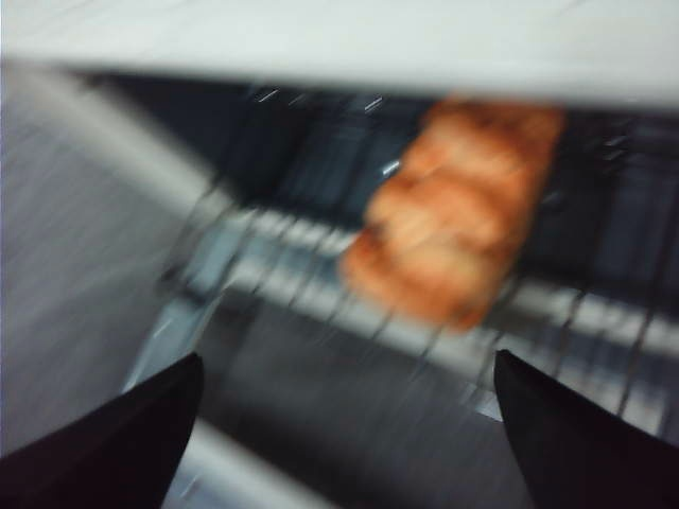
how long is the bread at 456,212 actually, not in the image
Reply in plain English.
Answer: It's 85mm long.
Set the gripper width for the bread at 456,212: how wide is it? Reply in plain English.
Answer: That'd be about 53mm.
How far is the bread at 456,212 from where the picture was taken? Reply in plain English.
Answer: The depth is 162mm.
